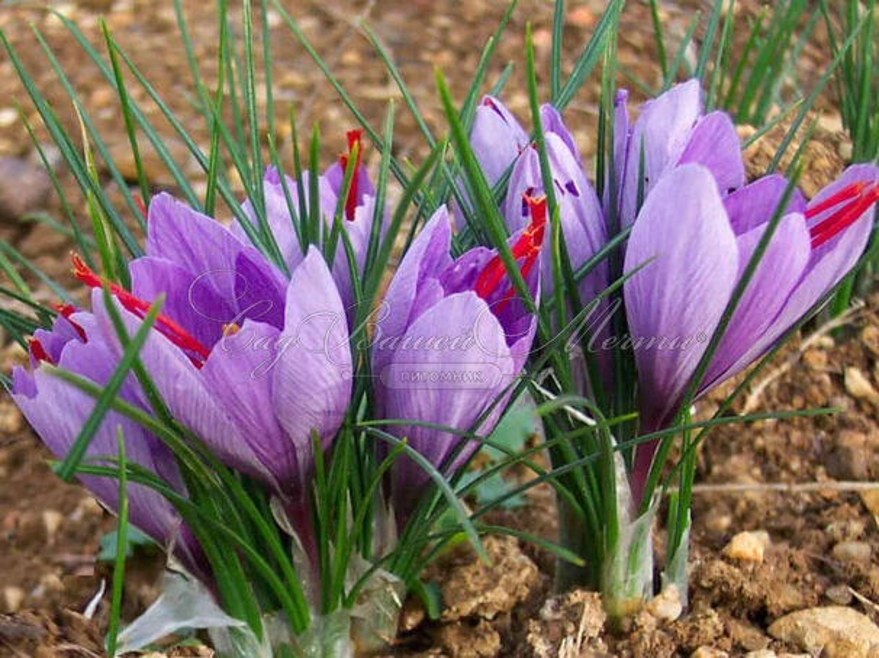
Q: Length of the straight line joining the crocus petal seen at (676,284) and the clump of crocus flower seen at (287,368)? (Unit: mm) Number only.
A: 68
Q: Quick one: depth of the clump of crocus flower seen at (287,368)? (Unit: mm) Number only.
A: 279
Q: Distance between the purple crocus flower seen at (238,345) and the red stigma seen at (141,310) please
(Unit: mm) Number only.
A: 17
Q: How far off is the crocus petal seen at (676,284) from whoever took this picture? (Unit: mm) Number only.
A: 291
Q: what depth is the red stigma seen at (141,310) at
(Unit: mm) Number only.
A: 276
